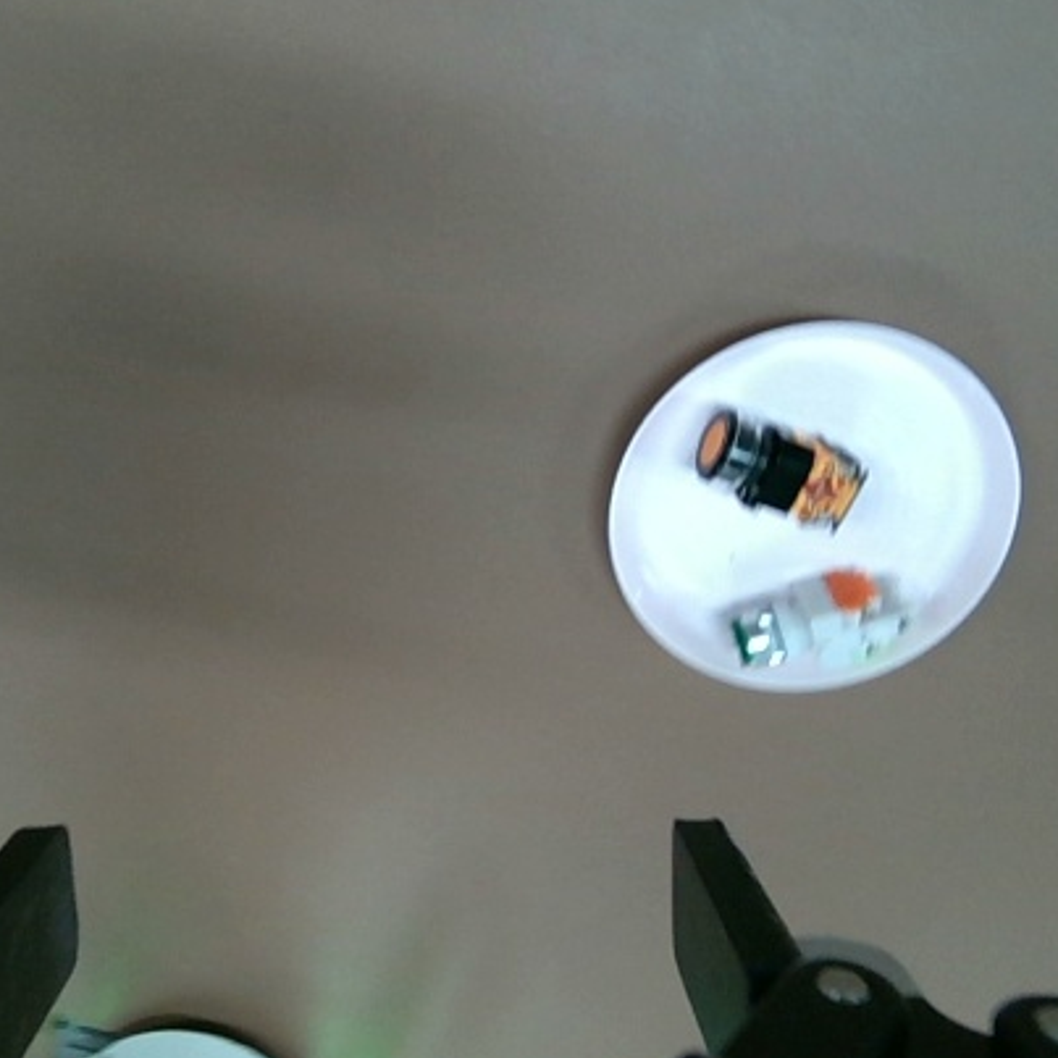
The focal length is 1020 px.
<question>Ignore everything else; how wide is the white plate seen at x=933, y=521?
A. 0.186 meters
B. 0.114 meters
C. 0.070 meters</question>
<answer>A</answer>
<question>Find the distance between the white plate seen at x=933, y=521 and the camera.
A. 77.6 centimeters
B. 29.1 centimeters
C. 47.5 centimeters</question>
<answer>C</answer>
